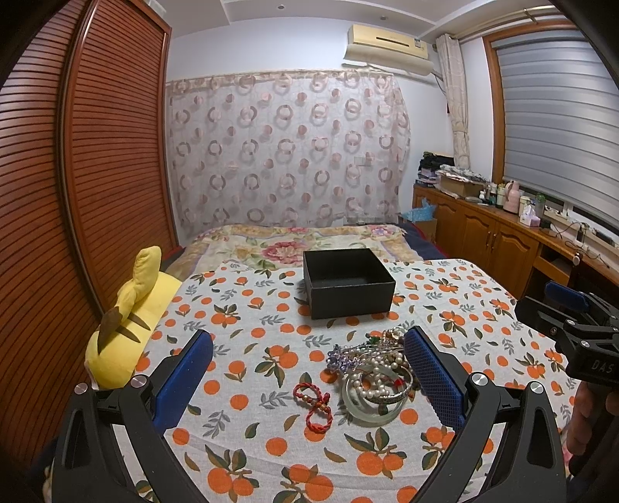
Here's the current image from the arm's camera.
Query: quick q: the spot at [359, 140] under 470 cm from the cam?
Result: Yes.
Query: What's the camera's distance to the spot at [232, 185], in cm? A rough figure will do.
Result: 204
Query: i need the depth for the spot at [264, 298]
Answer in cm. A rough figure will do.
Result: 40
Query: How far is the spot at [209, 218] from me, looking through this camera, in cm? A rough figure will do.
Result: 214
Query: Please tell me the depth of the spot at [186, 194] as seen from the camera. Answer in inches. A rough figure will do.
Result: 79
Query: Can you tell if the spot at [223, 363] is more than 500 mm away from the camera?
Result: No.
